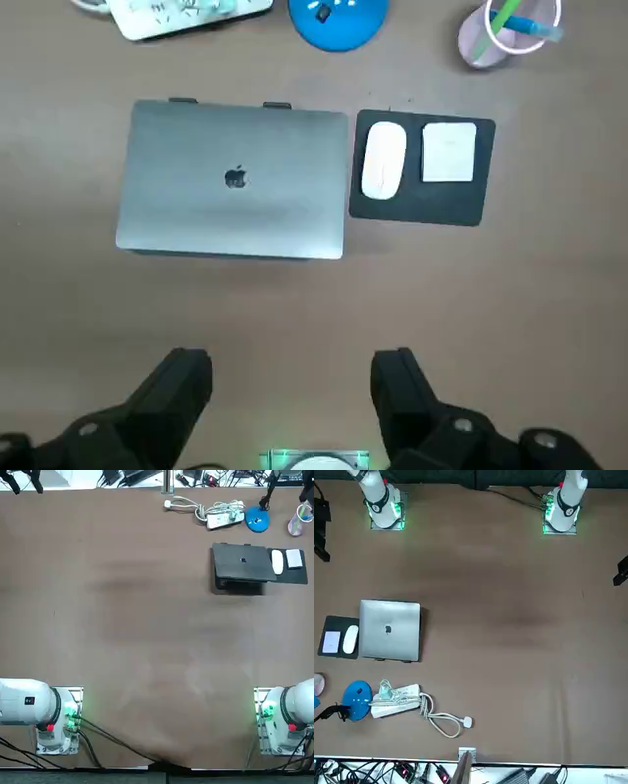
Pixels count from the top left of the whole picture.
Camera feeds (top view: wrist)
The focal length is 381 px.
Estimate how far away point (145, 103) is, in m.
0.525
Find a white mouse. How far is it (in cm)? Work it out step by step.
Position in the image: (383, 163)
Opposite edges: (378, 198), (389, 122)
Apparent size = sqrt((389 - 378)^2 + (198 - 122)^2) = 77 px
True size ≈ 11.2 cm
Depth = focal length * true size / apparent size = 381 * 11.2 / 77 = 55.4 cm
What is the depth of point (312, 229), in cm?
51.4
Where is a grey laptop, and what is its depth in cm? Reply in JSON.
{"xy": [233, 180], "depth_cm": 52.0}
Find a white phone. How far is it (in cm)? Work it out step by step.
Position in the image: (448, 150)
Opposite edges: (449, 123), (449, 182)
Apparent size = 182 - 123 = 59 px
True size ≈ 8.6 cm
Depth = focal length * true size / apparent size = 381 * 8.6 / 59 = 55.5 cm
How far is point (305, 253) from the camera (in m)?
0.508
